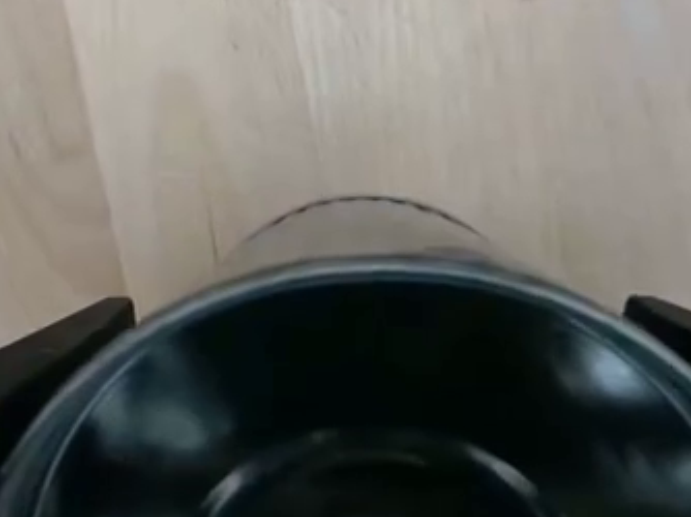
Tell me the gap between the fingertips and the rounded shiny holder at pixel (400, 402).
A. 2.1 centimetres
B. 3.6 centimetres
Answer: A
